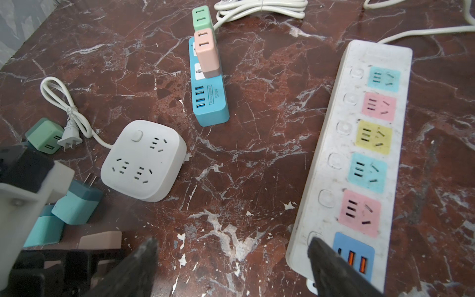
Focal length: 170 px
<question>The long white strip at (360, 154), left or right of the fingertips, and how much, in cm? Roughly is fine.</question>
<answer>right: 15</answer>
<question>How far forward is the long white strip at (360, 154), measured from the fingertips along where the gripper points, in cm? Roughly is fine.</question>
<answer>10</answer>
